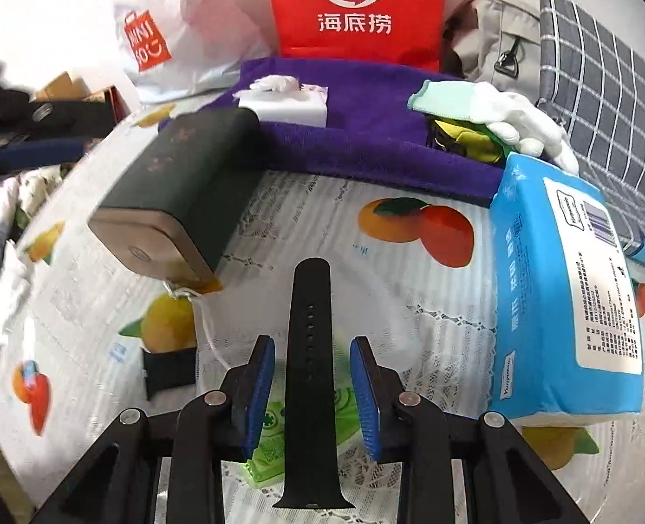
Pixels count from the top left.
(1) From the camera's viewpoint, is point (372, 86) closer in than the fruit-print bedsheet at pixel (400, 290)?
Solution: no
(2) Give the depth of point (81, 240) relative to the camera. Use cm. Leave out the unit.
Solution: 20.9
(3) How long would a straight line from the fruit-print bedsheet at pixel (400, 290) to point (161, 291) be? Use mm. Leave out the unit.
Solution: 155
